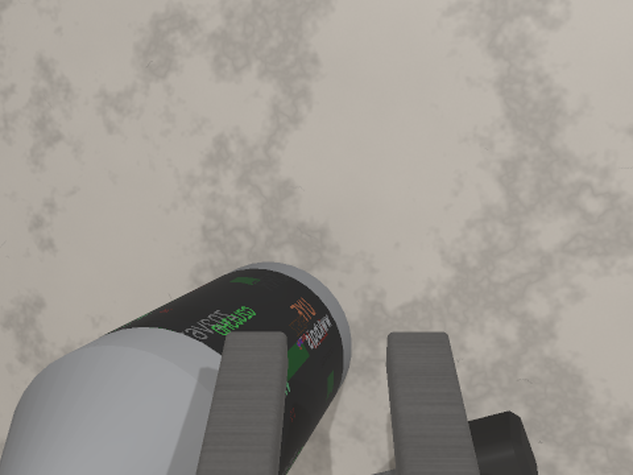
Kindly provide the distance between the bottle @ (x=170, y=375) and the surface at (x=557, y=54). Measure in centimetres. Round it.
17cm
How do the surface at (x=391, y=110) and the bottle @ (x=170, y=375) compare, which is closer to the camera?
the bottle @ (x=170, y=375)
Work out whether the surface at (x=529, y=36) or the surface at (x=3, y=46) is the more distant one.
the surface at (x=3, y=46)
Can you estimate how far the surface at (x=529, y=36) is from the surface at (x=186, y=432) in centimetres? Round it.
17cm
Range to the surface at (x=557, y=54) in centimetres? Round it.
23cm
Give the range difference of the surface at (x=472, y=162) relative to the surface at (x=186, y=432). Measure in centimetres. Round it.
10cm
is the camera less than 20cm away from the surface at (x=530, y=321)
no
